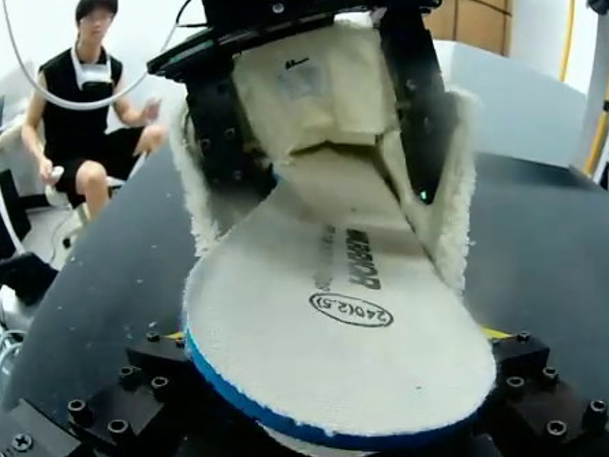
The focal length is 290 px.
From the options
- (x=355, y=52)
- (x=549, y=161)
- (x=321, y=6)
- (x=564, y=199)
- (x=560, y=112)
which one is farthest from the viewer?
(x=549, y=161)

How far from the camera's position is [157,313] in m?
0.131

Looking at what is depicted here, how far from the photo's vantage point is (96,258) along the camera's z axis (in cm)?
16.0

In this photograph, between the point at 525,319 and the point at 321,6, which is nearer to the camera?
the point at 321,6

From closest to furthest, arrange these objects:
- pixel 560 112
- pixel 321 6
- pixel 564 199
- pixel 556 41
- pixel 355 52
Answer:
pixel 321 6, pixel 355 52, pixel 564 199, pixel 560 112, pixel 556 41

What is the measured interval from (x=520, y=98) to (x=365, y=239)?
36.8 cm

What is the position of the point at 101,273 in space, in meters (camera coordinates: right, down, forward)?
(-0.130, 0.029, 0.150)

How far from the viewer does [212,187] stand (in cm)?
11.2

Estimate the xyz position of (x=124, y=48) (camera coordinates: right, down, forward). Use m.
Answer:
(-1.070, -0.997, 1.175)

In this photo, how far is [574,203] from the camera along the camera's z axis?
23.3cm

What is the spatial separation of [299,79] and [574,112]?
47.0cm

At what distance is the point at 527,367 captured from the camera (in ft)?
0.187

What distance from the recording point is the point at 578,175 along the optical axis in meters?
0.315

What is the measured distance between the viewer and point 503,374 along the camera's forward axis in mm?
58

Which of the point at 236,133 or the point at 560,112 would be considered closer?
the point at 236,133

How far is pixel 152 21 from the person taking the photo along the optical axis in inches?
43.71

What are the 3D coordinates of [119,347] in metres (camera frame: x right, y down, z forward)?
(-0.092, 0.057, 0.111)

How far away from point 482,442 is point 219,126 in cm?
16.8

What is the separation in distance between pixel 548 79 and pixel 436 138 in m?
0.365

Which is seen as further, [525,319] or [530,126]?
[530,126]

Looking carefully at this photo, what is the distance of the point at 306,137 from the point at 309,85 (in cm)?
2.3

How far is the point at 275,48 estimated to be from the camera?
0.107 meters

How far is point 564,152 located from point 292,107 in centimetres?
48.4
